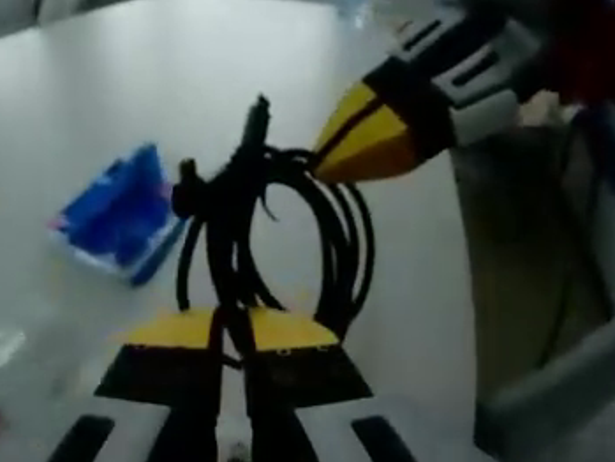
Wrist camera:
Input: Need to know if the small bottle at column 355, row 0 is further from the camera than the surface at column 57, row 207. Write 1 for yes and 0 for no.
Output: 1
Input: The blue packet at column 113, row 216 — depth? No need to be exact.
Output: 27 centimeters.
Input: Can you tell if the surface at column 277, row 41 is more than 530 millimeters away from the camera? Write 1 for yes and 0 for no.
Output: 1
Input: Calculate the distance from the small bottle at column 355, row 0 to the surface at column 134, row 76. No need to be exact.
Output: 101 centimeters.
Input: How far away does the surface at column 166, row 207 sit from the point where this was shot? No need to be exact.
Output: 31 centimeters.
